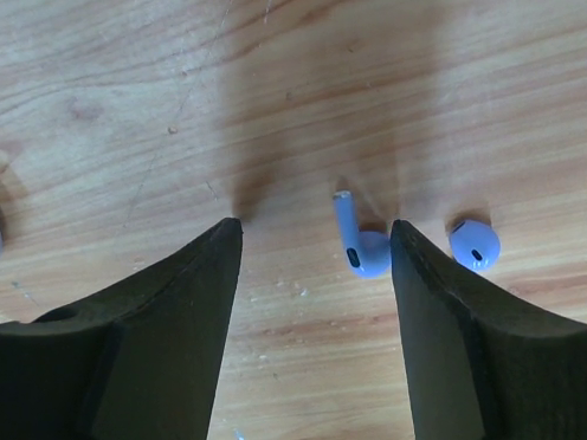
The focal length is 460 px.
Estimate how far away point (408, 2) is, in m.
0.114
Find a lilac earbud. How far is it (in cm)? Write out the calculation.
Location: (476, 246)
Opposite edges: (456, 227), (492, 263)
Apparent size = √((492 − 456)² + (263 − 227)²) = 51 px
True size ≈ 1.6 cm
Depth = focal length × true size / apparent size = 460 × 1.6 / 51 = 14.4 cm
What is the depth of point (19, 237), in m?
0.157
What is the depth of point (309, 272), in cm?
16.9
